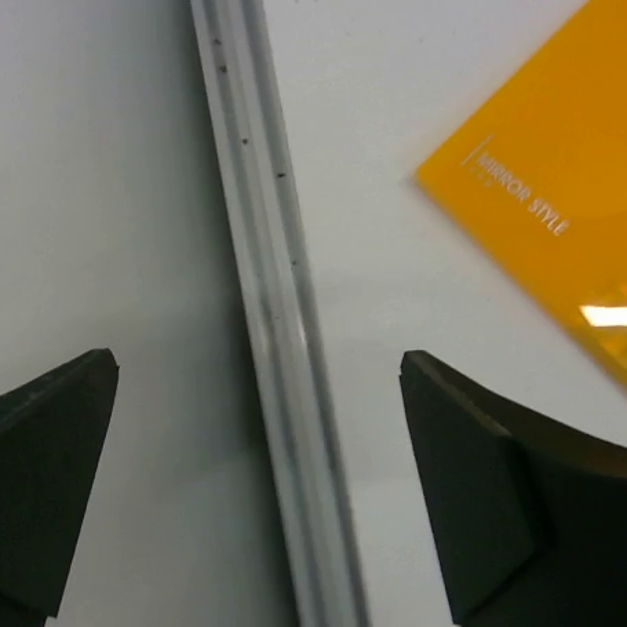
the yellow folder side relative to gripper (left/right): right
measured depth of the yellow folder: 25 cm
